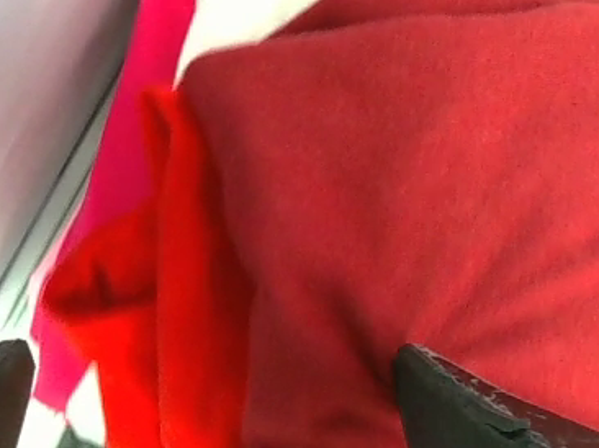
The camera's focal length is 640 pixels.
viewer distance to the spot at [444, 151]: 15.4 cm
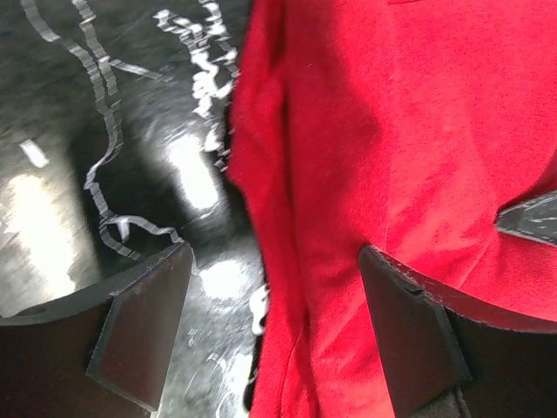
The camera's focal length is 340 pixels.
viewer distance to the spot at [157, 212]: 14.7 cm
